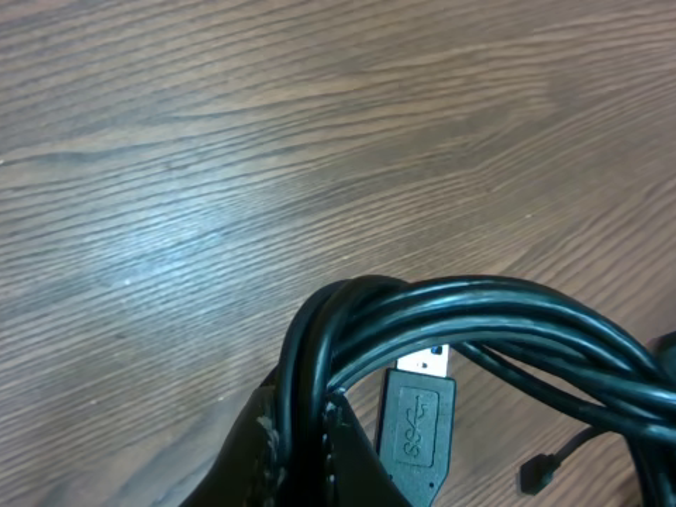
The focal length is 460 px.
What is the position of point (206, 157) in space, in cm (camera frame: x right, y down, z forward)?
(-7.7, -5.7, 26.4)

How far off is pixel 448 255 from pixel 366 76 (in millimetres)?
136

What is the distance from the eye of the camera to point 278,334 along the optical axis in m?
0.262

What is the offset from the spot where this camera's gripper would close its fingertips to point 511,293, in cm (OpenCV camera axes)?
(4.4, -2.5, 0.4)

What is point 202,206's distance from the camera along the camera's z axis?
0.258 meters

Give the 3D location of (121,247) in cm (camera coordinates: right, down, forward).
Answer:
(-11.5, -0.3, 23.7)

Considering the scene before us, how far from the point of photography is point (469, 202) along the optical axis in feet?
1.100

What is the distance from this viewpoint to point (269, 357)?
25.7 centimetres

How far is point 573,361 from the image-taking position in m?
0.104

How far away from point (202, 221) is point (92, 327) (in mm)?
80

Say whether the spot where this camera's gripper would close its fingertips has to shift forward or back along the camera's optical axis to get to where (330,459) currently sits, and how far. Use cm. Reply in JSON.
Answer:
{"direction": "back", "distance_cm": 2.7}

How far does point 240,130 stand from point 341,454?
0.241 meters

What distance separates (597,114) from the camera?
1.344 ft

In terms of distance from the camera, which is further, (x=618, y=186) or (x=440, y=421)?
(x=618, y=186)

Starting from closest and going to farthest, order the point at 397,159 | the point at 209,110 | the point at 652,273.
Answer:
the point at 209,110 → the point at 397,159 → the point at 652,273

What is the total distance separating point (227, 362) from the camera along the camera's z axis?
248mm

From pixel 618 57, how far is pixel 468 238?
0.868ft

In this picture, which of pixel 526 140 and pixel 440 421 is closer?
pixel 440 421

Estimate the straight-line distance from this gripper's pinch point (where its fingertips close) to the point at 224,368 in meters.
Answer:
0.164

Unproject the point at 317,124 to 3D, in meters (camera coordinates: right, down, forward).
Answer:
(-0.014, -0.084, 0.298)

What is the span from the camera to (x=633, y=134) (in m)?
0.423

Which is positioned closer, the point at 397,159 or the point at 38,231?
the point at 38,231

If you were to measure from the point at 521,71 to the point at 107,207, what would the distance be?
0.334 m

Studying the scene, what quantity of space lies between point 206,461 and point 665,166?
1.499ft

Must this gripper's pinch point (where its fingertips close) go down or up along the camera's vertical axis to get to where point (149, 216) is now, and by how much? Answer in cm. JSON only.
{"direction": "up", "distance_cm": 5.4}

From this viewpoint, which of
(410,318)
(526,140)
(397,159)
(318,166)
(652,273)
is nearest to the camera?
(410,318)

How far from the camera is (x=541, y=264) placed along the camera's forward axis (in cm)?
35.1
